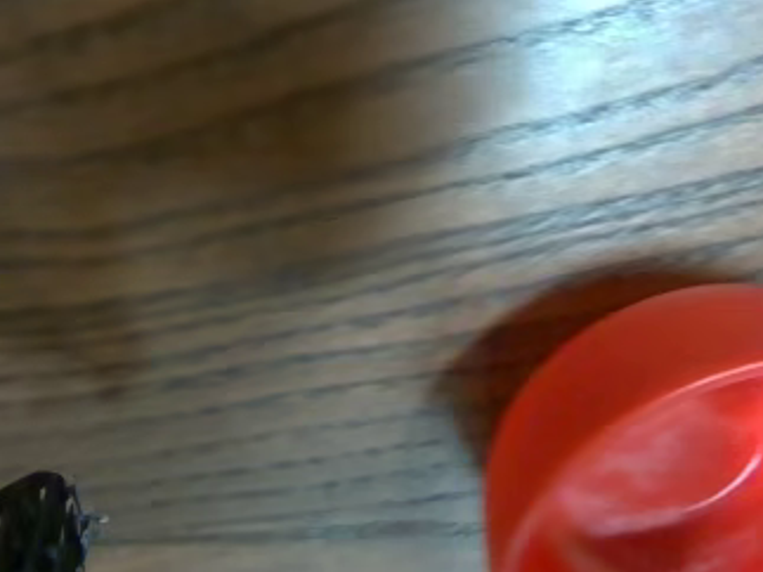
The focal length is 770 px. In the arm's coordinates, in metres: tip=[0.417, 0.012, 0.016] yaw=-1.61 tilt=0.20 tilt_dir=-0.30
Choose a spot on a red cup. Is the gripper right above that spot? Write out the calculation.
Red cup: pixel (735, 471)
Going straight down, the gripper lands at: (442, 433)
Offset right in the image ≈ 0.045 m
Offset up in the image ≈ -0.006 m
Image right, in the arm's axes = (cos(yaw), sin(yaw)) = (cos(-1.61), sin(-1.61)) = (-0.039, -0.999)
Image up, in the arm's axes = (-sin(yaw), cos(yaw)) = (0.999, -0.039)
Move = offset right × image right + offset up × image up = 0.045 × (-0.039, -0.999) + (-0.006) × (0.999, -0.039) = (-0.008, -0.045) m
New position = tip + move = (0.417, 0.012) + (-0.008, -0.045) = (0.409, -0.033) m
Length of the move = √((-0.008)² + (-0.045)²) = 0.046 m
Lined up (within 0.02 m)? 0.046 ≥ 0.02, so no
